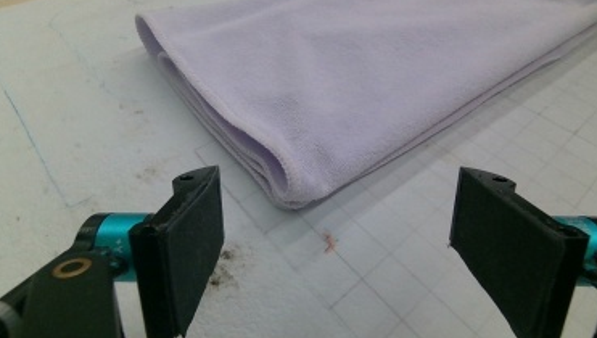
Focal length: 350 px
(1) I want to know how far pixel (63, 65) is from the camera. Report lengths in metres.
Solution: about 0.262 m
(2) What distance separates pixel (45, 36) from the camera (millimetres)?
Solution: about 288 mm
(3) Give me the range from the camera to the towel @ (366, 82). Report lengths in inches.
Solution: about 8.9 in
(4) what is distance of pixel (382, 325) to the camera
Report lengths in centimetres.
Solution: about 14.6 cm
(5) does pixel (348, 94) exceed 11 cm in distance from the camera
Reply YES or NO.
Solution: YES
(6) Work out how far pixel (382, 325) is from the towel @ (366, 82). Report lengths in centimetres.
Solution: about 14.7 cm
